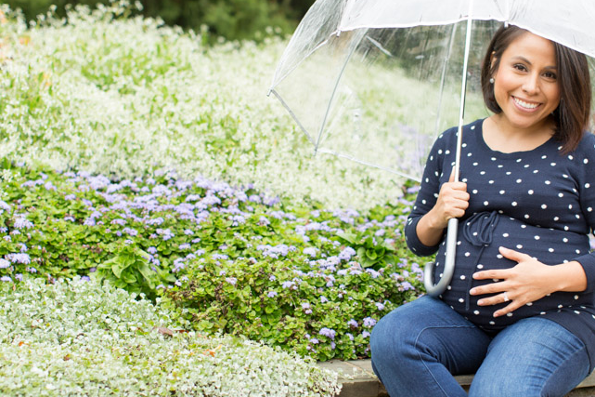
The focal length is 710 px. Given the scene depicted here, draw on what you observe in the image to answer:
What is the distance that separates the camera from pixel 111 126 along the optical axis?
3.81 meters

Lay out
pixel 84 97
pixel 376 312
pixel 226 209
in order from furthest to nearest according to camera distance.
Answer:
pixel 84 97, pixel 226 209, pixel 376 312

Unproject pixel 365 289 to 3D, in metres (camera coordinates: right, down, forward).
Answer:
(0.26, 0.35, 2.73)

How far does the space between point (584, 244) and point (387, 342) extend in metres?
0.68

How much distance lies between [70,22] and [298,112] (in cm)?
361

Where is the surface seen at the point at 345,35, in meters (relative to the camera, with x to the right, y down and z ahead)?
(0.18, -0.60, 2.60)

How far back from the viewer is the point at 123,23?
19.2 ft

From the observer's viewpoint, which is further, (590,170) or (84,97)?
(84,97)

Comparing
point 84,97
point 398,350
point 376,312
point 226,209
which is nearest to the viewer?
point 398,350

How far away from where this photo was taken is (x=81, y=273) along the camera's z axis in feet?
9.25

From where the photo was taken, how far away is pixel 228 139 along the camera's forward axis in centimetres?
395

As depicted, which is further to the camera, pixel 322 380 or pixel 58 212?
pixel 58 212

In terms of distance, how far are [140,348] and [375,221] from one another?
149 cm

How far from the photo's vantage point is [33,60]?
4.36 metres

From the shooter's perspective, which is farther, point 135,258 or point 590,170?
point 135,258

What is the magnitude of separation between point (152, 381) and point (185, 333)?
1.28 ft

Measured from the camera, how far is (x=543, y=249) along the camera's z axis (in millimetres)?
2078

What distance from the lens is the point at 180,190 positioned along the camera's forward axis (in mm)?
3391

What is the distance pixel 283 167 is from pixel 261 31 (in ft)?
13.7

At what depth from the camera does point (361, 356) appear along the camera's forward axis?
2.57 meters

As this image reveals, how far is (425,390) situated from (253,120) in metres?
2.58

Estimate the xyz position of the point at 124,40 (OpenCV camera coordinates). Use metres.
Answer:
(-1.25, -1.15, 5.23)

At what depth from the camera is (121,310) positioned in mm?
2455
